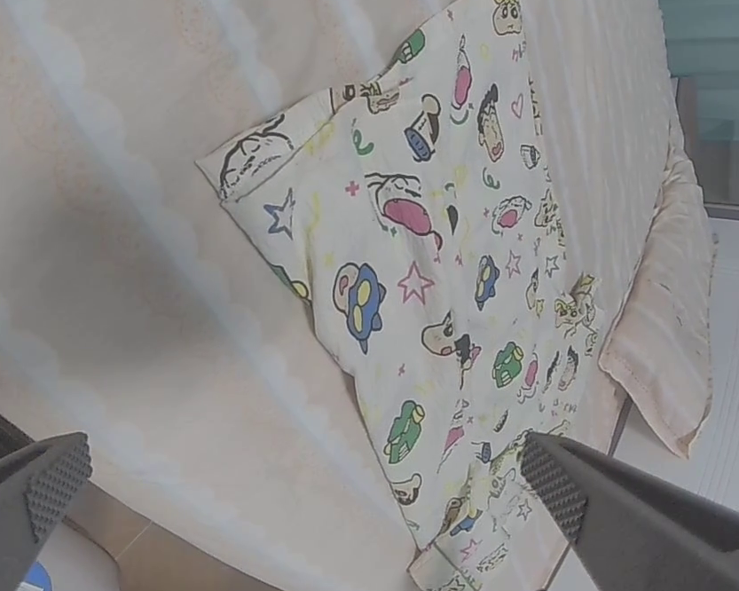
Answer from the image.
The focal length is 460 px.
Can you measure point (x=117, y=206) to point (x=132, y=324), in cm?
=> 5.0
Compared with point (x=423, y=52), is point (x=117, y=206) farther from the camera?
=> No
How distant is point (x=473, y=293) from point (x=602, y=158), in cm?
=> 39.6
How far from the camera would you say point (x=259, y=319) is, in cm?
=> 22.6
